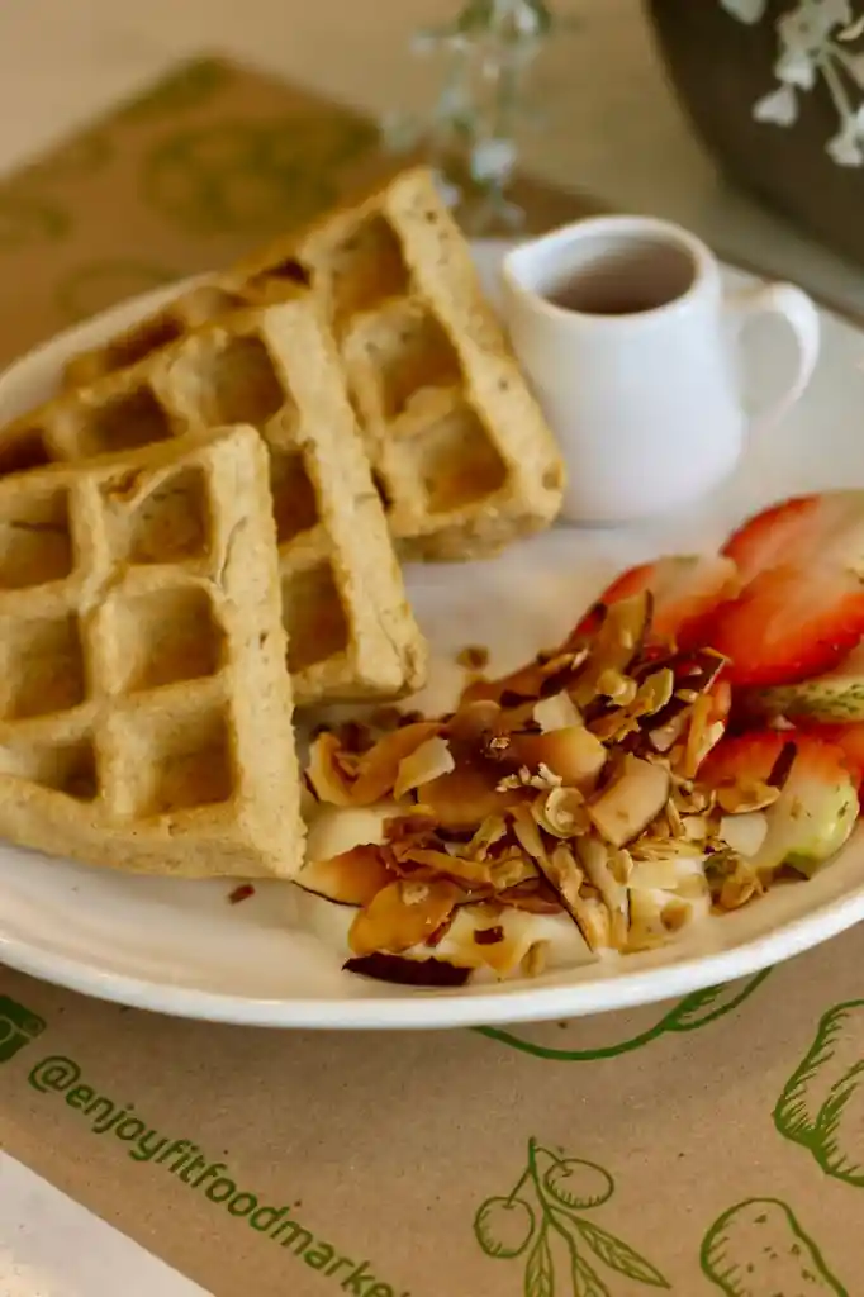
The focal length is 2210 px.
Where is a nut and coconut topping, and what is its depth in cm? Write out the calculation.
Position in the image: (544, 811)
Opposite edges: (303, 884), (793, 745)
Apparent size = √((793 − 303)² + (884 − 745)²) = 509 px
Physical size ≈ 9.1 cm
Distance = focal length × physical size ÷ apparent size = 2210 × 9.1 ÷ 509 = 39.5 cm
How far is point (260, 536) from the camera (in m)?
0.418
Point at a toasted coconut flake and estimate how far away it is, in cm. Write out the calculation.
Position in the image: (613, 645)
Opposite edges: (577, 704), (648, 592)
Apparent size = √((648 − 577)² + (704 − 592)²) = 133 px
Physical size ≈ 2.5 cm
Distance = focal length × physical size ÷ apparent size = 2210 × 2.5 ÷ 133 = 41.5 cm
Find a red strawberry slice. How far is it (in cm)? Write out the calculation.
Position in the image: (673, 594)
Opposite edges: (578, 626), (739, 583)
Apparent size = √((739 − 578)² + (626 − 583)²) = 167 px
Physical size ≈ 3.3 cm
Distance = focal length × physical size ÷ apparent size = 2210 × 3.3 ÷ 167 = 43.7 cm
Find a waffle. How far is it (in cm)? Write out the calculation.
Position in the image: (400, 367)
Opposite edges: (280, 238), (549, 523)
Apparent size = √((549 − 280)² + (523 − 238)²) = 392 px
Physical size ≈ 8.1 cm
Distance = focal length × physical size ÷ apparent size = 2210 × 8.1 ÷ 392 = 45.7 cm
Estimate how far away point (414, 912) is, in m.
0.382
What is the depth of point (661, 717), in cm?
40.5
